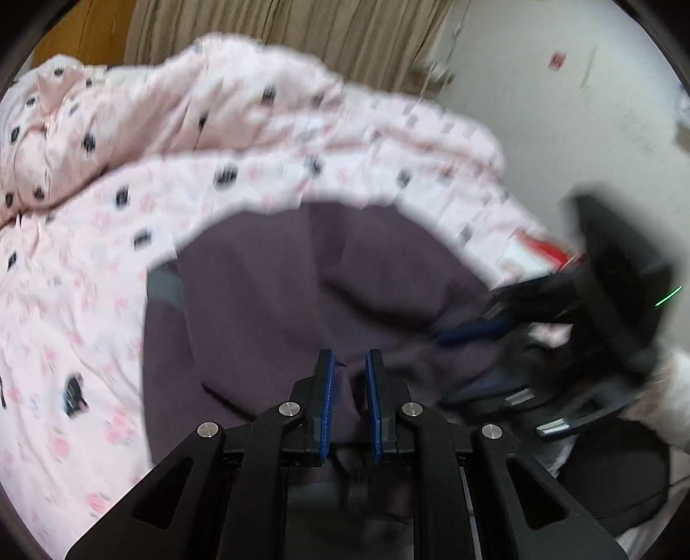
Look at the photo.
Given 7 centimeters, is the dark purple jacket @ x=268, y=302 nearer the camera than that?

No.

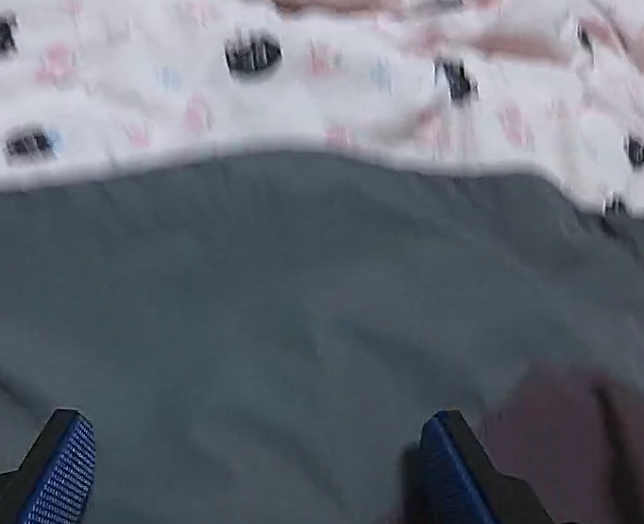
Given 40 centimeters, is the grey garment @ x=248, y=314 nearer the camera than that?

Yes.

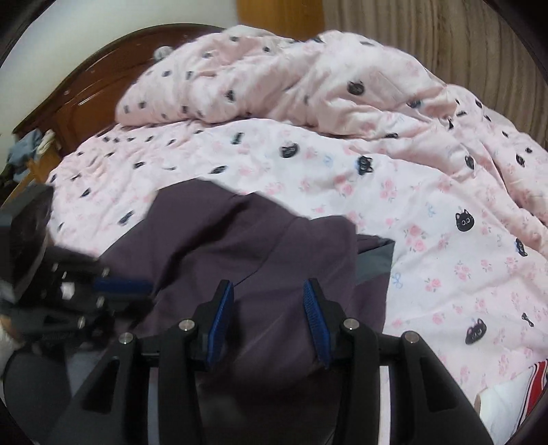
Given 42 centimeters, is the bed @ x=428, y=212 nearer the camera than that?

Yes.

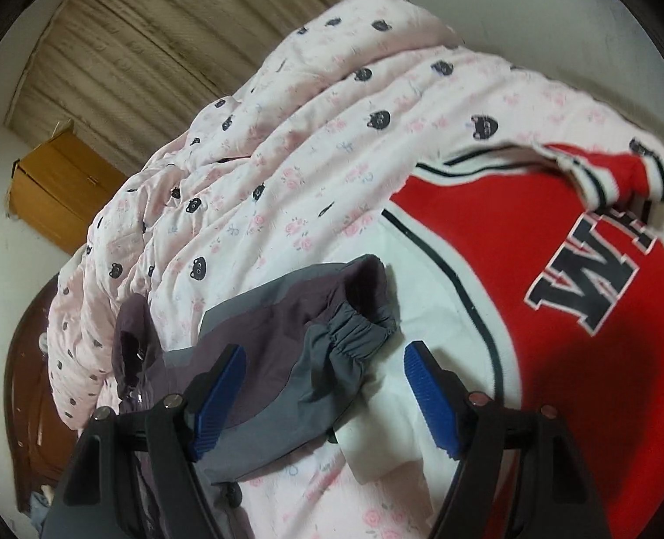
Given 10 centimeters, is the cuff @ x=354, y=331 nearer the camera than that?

No.

